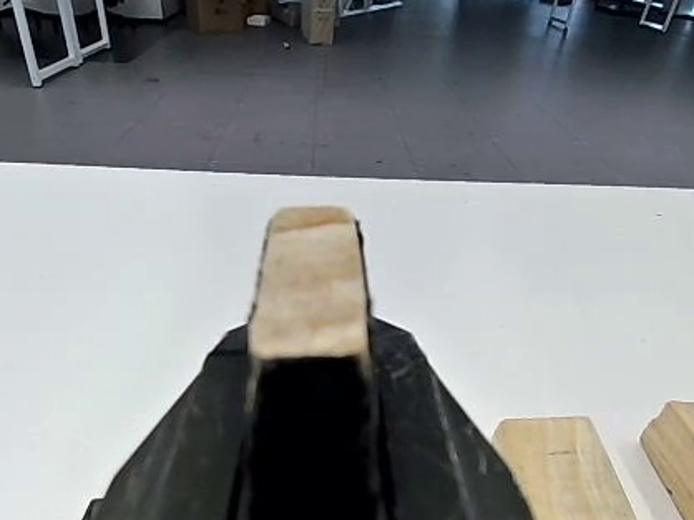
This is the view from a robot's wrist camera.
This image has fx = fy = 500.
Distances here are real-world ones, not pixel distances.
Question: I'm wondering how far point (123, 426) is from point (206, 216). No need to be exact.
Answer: 0.17 m

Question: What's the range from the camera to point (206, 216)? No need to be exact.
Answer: 0.33 m

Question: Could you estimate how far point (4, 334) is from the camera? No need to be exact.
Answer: 0.23 m

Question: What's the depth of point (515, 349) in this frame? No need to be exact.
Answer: 0.25 m

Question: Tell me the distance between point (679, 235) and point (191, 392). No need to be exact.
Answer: 0.38 m

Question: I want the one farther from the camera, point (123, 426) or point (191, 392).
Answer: point (123, 426)

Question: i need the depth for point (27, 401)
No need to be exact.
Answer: 0.20 m

